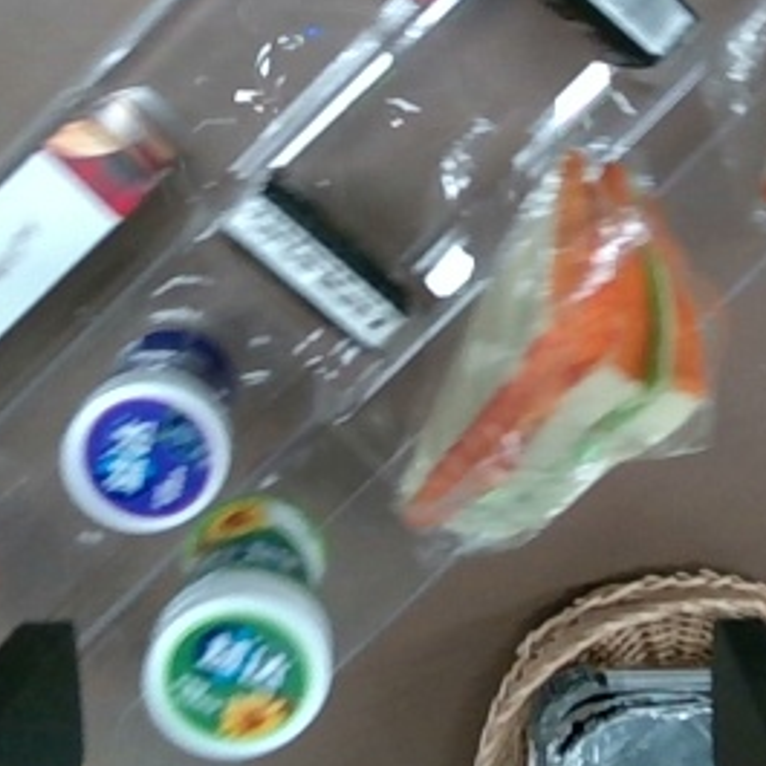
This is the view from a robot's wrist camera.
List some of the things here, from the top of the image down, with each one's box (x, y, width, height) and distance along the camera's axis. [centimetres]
- wrapped sandwich: [402, 153, 309, 393], 31.8 cm
- white plastic object: [61, 367, 170, 168], 38.6 cm
- white plastic object: [142, 567, 193, 193], 33.7 cm

